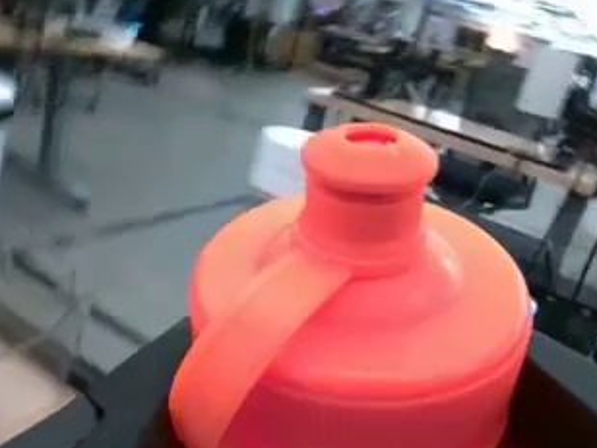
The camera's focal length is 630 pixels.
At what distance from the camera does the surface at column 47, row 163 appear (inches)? Close to 120.7 inches.
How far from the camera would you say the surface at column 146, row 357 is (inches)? About 3.3 inches.
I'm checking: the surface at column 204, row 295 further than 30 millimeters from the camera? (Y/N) Y.
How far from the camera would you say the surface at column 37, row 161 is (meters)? Somewhere near 3.270 meters.
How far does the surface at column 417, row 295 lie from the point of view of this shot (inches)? Roughly 3.1 inches from the viewpoint.
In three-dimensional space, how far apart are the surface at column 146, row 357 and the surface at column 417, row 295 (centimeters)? That's roughly 3.7 centimeters.
